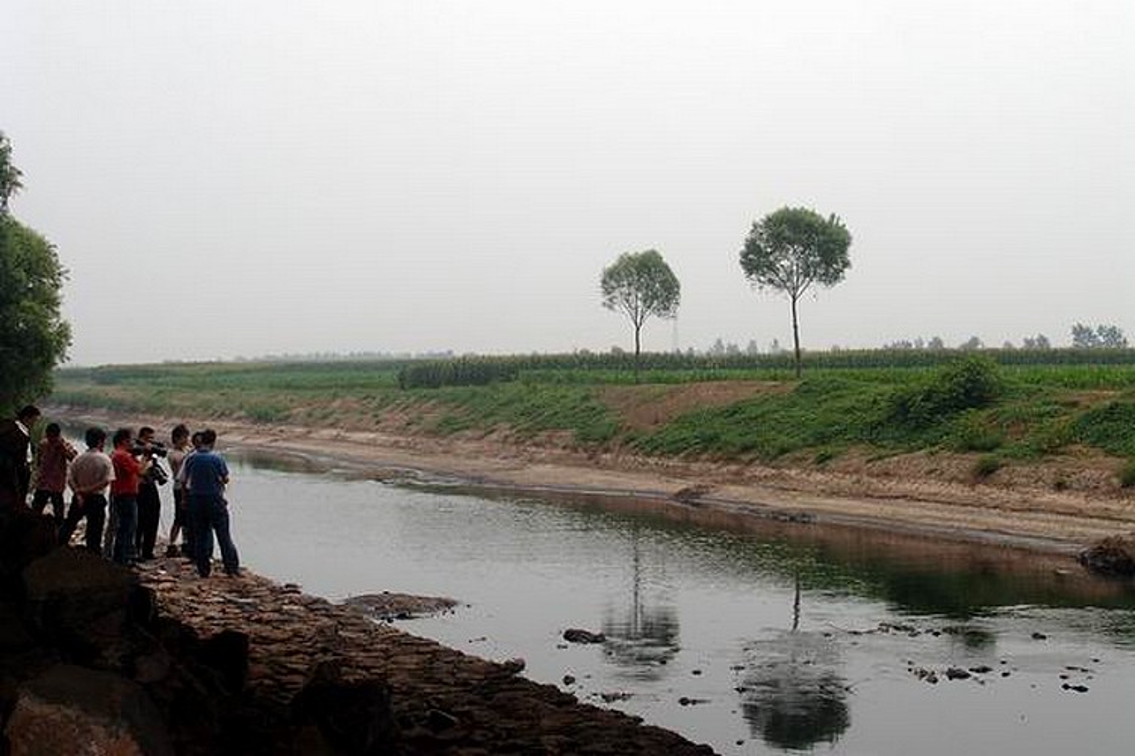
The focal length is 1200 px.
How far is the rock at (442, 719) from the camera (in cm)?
1259.4
